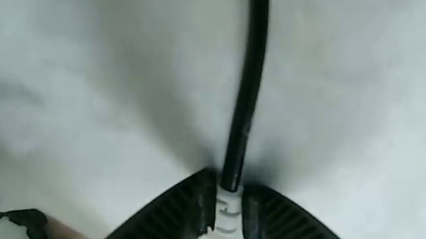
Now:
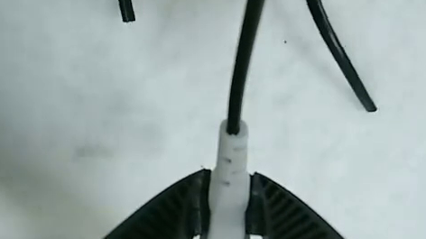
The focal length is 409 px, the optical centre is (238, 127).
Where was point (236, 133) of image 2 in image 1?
moved
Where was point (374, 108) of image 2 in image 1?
out of view
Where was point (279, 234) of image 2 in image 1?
on the gripper
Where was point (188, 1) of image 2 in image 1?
out of view
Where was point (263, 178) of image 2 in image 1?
on the gripper
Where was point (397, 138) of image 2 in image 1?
out of view
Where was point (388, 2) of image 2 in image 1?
out of view
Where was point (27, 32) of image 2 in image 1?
out of view
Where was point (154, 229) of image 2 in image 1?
on the gripper
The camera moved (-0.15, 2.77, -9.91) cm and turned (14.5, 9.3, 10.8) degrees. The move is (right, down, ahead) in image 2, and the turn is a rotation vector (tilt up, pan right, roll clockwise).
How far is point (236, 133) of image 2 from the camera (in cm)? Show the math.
Match in image 1: it moved, so can't triangulate
Depth ≈ 12.4 cm
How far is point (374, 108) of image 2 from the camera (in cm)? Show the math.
Match in image 1: out of view, so can't triangulate
Depth ≈ 18.5 cm
